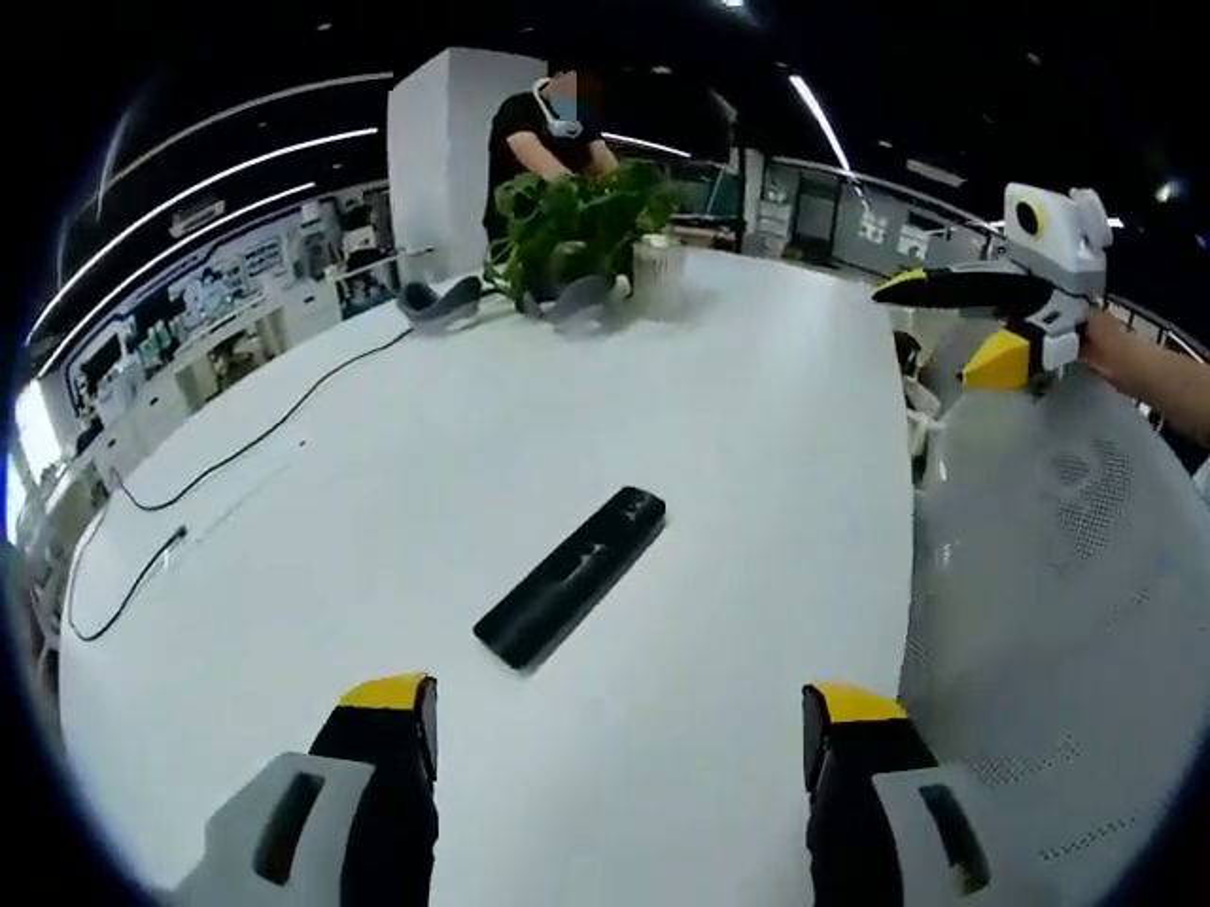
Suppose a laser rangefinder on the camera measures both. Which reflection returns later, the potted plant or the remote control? The potted plant
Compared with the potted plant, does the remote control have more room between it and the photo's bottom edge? No
